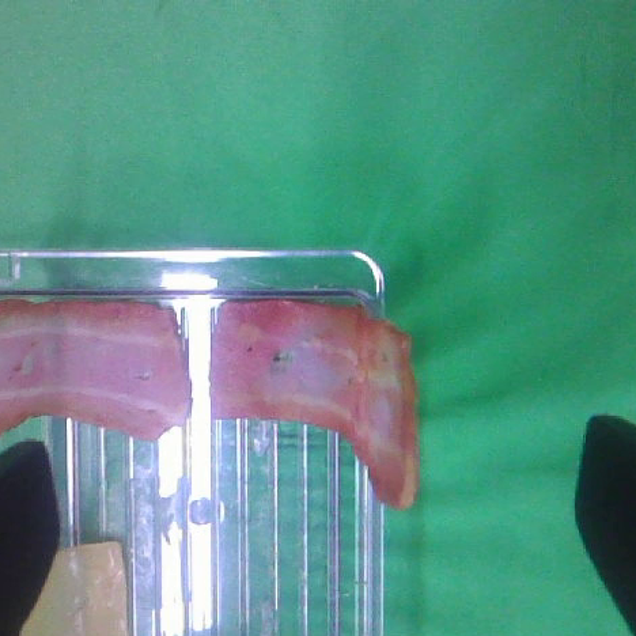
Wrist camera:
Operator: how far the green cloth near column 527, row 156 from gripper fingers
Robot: Around 16.2 centimeters
